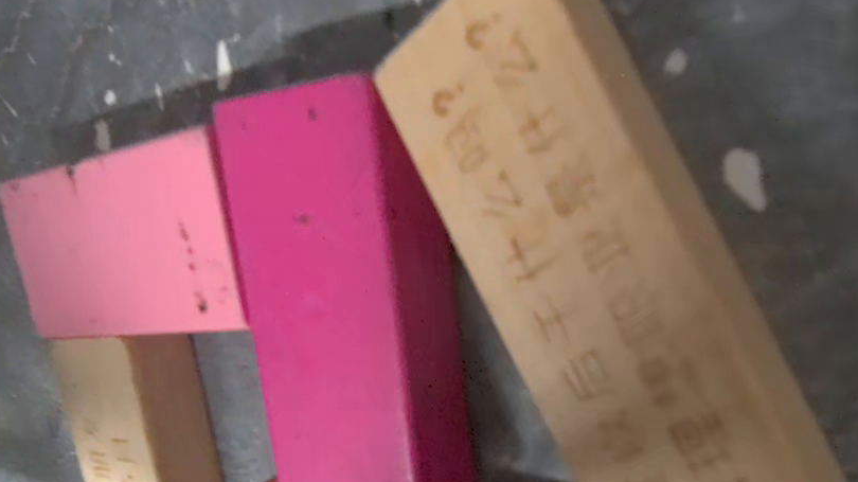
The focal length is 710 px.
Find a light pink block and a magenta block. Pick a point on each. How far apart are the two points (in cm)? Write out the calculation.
Light pink block: at (117, 226), depth ≈ 11.8 cm
Magenta block: at (342, 244), depth ≈ 9.5 cm
Gap across the image ≈ 4.2 cm
Depth gap = 11.8 − 9.5 = 2.3 cm
Total distance = √(gap across the image² + depth gap²) = √(4.2² + 2.3²) = 4.8 cm
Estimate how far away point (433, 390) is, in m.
0.10
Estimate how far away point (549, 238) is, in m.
0.08
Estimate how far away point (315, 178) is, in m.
0.10
